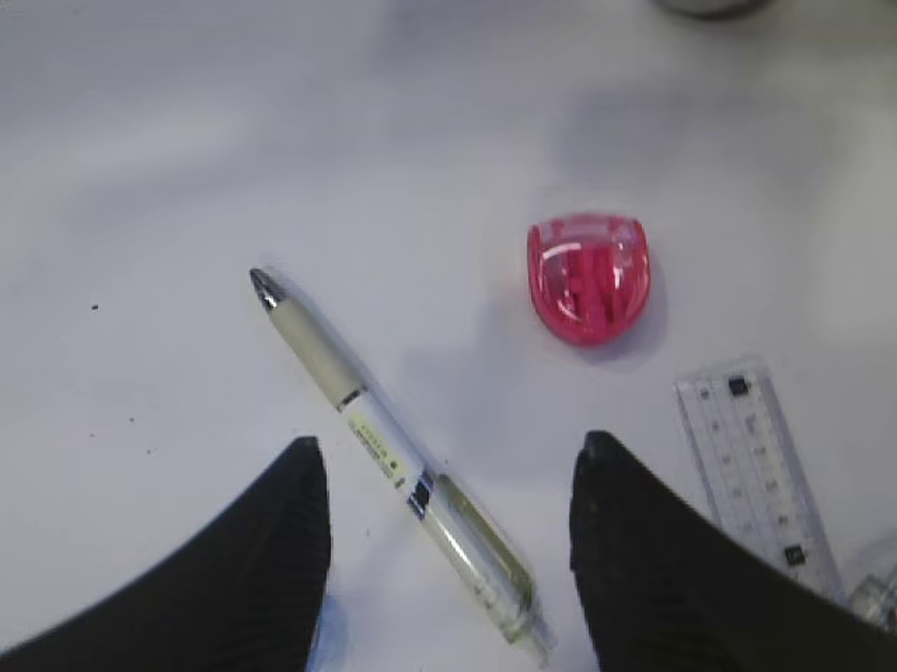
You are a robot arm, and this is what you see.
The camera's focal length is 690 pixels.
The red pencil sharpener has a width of 3.7 cm.
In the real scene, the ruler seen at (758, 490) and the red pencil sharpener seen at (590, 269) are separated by 8.6 cm, point to point.
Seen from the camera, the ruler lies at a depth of 21.4 cm.
